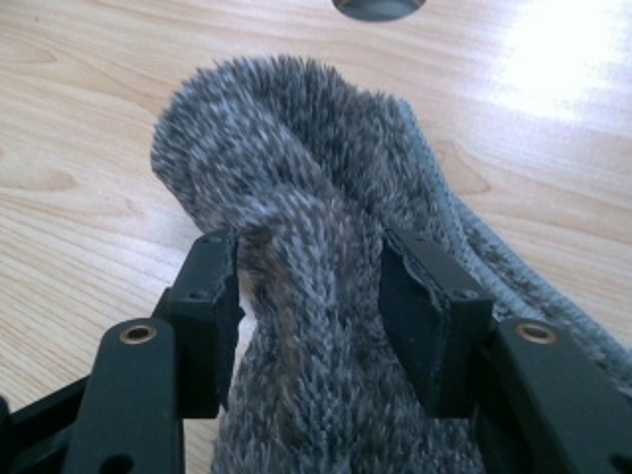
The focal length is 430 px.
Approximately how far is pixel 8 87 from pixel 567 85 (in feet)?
0.897

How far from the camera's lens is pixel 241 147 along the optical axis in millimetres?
97

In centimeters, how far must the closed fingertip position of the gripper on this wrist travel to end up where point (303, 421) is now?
4.2

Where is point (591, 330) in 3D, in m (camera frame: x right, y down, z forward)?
(0.075, 0.026, 0.124)

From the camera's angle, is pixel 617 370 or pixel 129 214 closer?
pixel 617 370

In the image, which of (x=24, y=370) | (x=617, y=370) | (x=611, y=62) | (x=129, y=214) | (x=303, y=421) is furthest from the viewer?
(x=611, y=62)

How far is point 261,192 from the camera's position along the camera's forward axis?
0.314 feet

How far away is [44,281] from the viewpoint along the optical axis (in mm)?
161

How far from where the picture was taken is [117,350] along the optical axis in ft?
0.199

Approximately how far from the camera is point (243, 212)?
0.315 ft

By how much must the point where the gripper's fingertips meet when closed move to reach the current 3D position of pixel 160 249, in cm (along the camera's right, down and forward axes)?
(-6.0, -0.1, 5.3)

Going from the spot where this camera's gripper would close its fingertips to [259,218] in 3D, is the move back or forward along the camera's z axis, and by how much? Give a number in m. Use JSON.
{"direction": "back", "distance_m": 0.018}

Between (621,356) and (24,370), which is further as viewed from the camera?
(24,370)

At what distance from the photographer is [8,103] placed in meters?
0.211

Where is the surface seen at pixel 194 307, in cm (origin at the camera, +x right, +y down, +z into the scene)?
(-2.0, 1.2, 6.9)

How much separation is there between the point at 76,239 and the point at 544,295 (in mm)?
171

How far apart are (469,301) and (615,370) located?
0.230ft

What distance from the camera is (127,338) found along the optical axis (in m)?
0.064

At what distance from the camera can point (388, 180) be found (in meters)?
0.132

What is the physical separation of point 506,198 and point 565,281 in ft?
0.117

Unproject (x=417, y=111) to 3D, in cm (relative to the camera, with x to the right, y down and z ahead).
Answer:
(4.3, -5.4, 18.9)

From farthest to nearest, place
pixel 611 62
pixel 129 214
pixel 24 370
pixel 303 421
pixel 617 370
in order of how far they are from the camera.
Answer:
pixel 611 62 → pixel 129 214 → pixel 24 370 → pixel 617 370 → pixel 303 421

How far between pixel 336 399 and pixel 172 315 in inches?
1.45

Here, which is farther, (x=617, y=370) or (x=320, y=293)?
(x=617, y=370)

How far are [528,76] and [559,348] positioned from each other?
0.164 metres

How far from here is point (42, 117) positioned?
20.4 centimetres

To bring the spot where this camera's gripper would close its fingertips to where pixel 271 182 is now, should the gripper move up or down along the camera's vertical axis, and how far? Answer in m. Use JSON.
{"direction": "up", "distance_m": 0.019}
